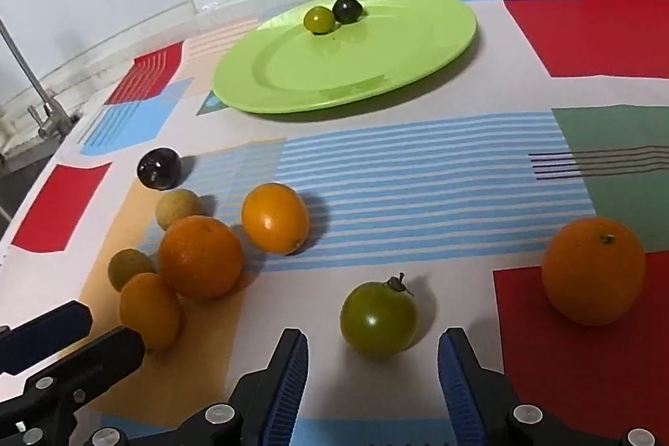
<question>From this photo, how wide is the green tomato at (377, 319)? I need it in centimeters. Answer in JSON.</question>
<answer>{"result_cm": 2.9}</answer>
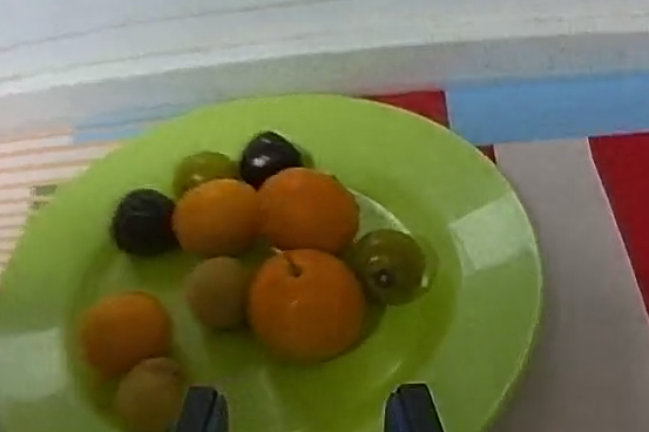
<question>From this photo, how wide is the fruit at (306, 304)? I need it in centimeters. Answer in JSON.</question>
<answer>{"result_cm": 4.1}</answer>
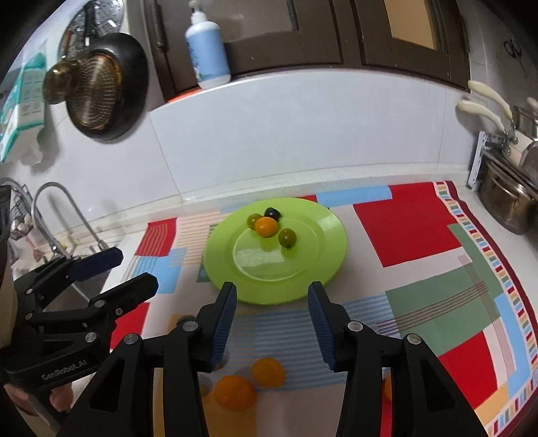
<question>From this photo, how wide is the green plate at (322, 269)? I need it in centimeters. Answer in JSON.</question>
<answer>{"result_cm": 21.6}</answer>
